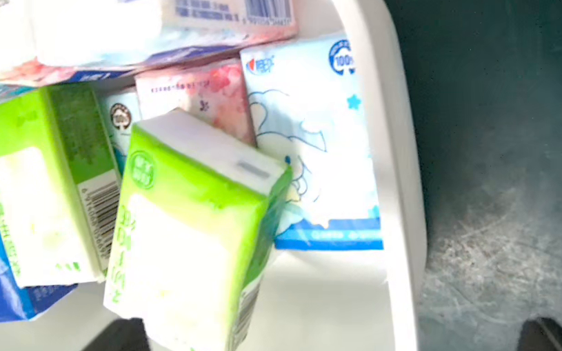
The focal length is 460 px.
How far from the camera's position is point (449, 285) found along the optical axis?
19.1cm

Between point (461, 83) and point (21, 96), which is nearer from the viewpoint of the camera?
point (461, 83)

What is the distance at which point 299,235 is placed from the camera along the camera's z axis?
184 millimetres

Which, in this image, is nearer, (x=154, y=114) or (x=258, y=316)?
(x=154, y=114)

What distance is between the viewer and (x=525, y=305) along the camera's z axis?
0.588 feet

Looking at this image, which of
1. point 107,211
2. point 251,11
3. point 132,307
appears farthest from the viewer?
point 107,211

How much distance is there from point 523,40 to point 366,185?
0.072m

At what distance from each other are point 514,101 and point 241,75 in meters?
0.101

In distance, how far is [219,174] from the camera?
15.8 cm

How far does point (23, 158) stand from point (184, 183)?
9.0 centimetres

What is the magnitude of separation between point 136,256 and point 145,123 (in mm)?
44

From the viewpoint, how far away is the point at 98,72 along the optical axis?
0.185 m

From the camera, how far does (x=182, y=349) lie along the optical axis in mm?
178

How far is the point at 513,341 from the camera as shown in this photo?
18.6 cm

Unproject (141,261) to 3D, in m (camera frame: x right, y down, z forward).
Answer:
(-0.048, 0.027, 0.175)

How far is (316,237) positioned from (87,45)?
10.1cm

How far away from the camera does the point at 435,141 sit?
177 mm

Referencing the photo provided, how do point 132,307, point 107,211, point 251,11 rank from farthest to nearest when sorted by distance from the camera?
point 107,211, point 132,307, point 251,11

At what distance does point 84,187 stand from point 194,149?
69 mm

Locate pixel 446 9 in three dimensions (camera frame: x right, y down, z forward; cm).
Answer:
(6.1, -5.7, 16.0)

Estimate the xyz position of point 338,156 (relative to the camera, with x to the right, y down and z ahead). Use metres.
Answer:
(0.021, -0.007, 0.165)

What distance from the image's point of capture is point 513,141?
16.3 cm
